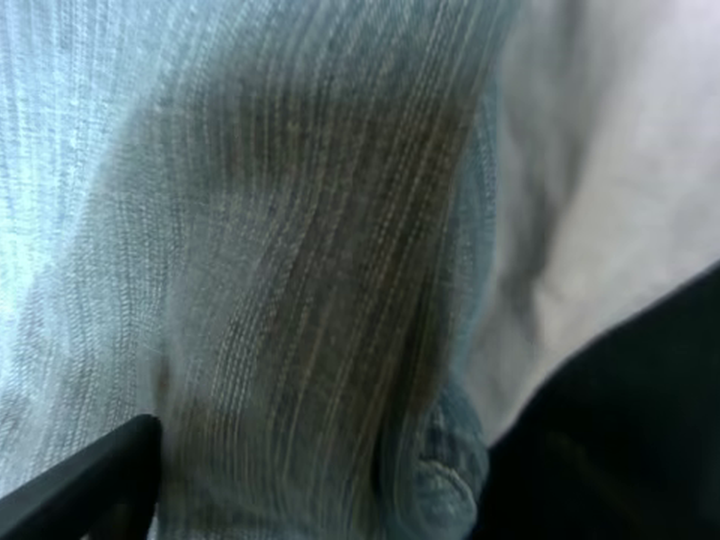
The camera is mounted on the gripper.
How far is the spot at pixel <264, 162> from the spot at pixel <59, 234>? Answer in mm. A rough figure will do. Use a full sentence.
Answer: The spot at pixel <59, 234> lies at a distance from the spot at pixel <264, 162> of about 48 millimetres.
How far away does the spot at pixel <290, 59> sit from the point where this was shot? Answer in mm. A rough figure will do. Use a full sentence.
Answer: The distance from the camera to the spot at pixel <290, 59> is 78 millimetres.
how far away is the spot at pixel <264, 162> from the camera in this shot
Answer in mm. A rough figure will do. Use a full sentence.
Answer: In this image, the depth of the spot at pixel <264, 162> is roughly 82 millimetres.
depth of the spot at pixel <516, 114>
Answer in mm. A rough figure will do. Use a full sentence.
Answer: Seen from the camera, the spot at pixel <516, 114> lies at a depth of 82 millimetres.
